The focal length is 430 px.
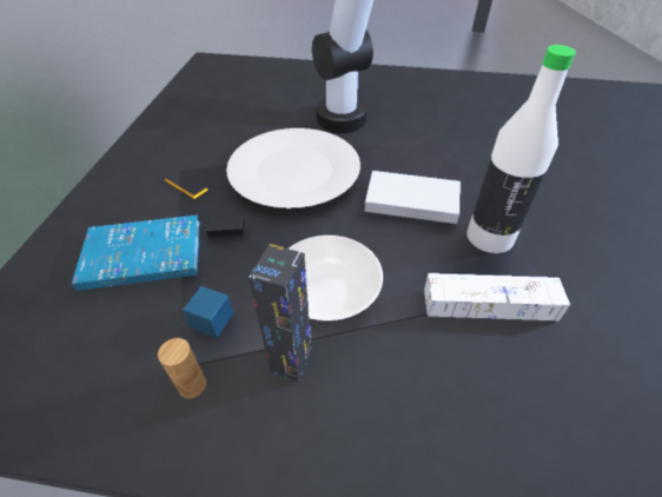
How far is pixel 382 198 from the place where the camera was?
73.8cm

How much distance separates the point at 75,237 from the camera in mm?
712

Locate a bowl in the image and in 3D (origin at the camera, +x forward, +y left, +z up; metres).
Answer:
(339, 276), at (0.644, -0.014, -0.042)

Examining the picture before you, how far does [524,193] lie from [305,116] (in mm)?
554

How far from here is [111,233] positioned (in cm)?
69.2

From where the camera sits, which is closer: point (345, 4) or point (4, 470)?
point (4, 470)

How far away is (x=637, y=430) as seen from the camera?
19.29 inches

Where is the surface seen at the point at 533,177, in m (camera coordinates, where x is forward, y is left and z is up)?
(0.572, -0.272, 0.096)

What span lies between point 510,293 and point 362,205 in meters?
0.30

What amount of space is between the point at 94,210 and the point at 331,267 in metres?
0.44

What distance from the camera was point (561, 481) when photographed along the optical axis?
0.45 meters

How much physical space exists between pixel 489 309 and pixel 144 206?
0.60m

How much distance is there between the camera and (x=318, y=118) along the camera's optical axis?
0.93 meters

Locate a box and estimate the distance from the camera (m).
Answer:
[414, 197], 0.739 m

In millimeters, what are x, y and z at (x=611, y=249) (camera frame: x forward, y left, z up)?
(688, -456, -1)

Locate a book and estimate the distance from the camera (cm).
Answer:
(138, 252), 66.3 cm

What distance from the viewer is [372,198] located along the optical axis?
738mm

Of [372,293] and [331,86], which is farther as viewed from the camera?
[331,86]

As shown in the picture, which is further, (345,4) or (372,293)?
(345,4)

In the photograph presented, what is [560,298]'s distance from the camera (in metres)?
0.57
